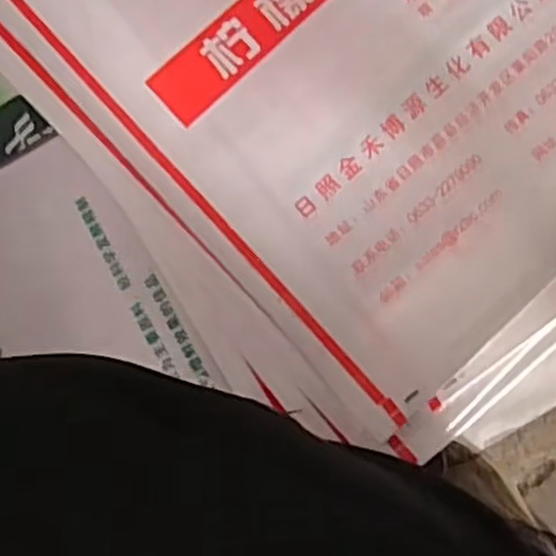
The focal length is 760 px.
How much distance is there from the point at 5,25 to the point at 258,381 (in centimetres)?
43.8

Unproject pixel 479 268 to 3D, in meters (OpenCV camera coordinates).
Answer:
(0.178, -0.008, 0.655)

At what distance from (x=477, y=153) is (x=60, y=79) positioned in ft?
1.351

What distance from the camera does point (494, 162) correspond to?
0.689 meters

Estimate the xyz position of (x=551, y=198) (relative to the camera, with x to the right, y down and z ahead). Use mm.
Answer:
(245, -72, 656)

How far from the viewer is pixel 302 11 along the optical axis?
74.0 centimetres

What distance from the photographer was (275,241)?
2.355ft

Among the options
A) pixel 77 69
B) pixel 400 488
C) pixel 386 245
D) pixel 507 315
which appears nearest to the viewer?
pixel 400 488

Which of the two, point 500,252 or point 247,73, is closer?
point 500,252

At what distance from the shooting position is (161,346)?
0.743 m

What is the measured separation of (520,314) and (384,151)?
201 millimetres

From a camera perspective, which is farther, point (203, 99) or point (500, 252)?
point (203, 99)

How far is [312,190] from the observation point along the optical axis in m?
0.718

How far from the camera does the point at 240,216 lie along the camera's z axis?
0.728m

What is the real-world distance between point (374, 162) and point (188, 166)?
0.584 ft

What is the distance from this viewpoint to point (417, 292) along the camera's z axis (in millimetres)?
672

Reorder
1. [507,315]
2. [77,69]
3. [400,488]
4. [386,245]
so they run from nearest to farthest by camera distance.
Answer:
[400,488], [507,315], [386,245], [77,69]

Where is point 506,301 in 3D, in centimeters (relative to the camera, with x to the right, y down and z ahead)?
(19.6, 2.0, 63.3)

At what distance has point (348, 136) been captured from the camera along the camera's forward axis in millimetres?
715

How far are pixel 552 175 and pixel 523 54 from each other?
0.125 metres

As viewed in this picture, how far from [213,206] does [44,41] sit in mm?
242

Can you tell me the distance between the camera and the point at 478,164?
27.22 inches

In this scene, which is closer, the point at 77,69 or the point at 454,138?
the point at 454,138
